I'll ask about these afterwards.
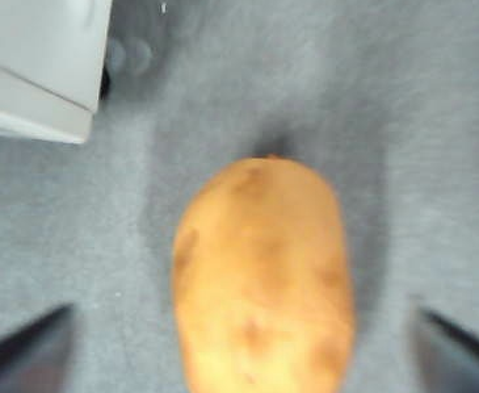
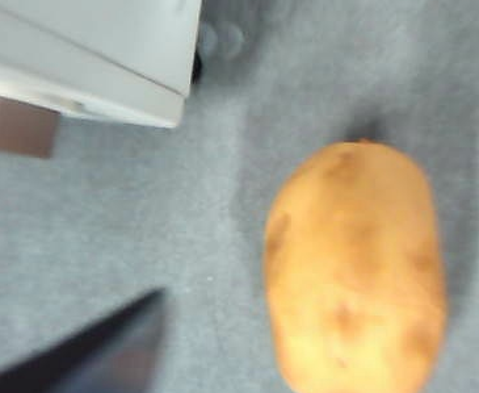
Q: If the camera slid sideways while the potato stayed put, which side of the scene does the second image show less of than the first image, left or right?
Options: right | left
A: right
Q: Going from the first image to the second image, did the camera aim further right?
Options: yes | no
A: no
